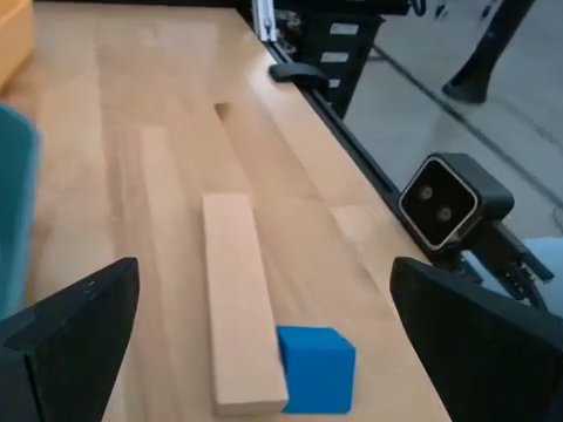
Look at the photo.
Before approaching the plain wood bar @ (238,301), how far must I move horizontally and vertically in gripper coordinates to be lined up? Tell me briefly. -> The gripper should go 0.5 centimeters left and 4.5 centimeters down.
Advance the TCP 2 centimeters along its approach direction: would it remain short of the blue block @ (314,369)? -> yep
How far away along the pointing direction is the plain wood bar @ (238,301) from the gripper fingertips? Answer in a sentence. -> The approach-axis offset between the TCP and the plain wood bar @ (238,301) is 5.9 centimeters.
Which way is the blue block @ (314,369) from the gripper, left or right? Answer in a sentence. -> To bring the tool in line with the blue block @ (314,369), nudge it right.
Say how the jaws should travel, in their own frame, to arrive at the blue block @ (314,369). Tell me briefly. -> You'd move 2.7 centimeters right, 6.1 centimeters down and 3.2 centimeters forward.
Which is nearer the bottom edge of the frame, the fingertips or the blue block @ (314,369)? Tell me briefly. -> The blue block @ (314,369) is closer to the bottom edge than the fingertips.
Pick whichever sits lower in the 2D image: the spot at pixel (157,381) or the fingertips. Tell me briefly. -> In the 2D image, the spot at pixel (157,381) appears lower than the fingertips.
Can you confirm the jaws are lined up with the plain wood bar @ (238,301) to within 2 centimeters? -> nope
